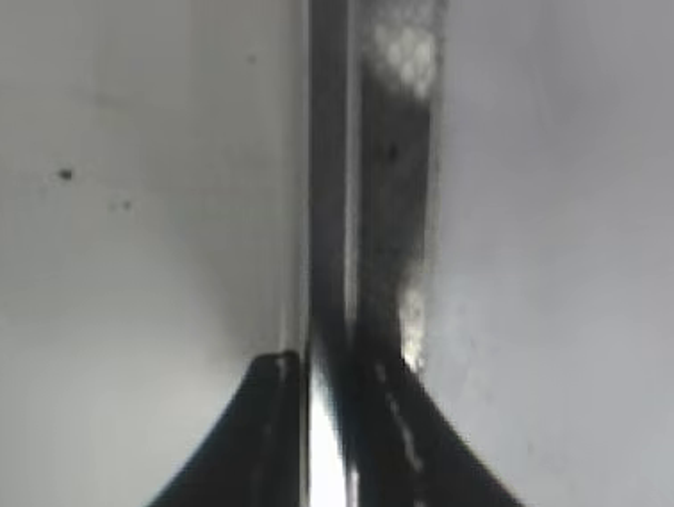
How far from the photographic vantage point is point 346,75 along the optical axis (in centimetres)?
11.5

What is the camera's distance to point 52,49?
0.110 m

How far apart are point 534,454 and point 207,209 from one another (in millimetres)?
63

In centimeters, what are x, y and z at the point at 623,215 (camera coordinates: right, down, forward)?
(4.0, -0.6, 12.7)

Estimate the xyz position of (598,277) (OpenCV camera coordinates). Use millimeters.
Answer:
(38, 3, 130)

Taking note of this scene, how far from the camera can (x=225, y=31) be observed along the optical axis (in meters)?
0.111

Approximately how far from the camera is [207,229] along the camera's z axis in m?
0.121

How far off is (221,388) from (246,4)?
5.6 cm

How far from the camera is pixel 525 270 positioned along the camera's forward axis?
0.128 meters

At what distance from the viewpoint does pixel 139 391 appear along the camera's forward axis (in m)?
0.130

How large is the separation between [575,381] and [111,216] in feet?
0.237

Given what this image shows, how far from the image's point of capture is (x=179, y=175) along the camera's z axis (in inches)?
4.64

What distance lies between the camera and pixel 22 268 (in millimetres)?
122

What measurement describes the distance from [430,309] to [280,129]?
34 millimetres

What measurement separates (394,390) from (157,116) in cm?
4.7

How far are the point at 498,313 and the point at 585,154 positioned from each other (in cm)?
2.6

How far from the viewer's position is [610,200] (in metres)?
0.126

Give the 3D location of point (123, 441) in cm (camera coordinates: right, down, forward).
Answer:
(-3.2, 2.8, 13.2)
